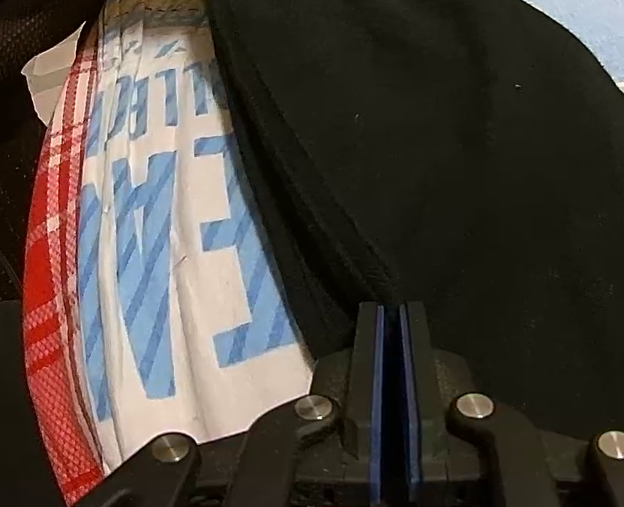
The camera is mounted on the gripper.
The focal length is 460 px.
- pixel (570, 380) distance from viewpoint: 10.6 centimeters
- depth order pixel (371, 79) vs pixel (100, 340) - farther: pixel (371, 79)
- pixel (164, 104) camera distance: 20.4 centimeters
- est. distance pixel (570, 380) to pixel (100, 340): 14.4 centimeters
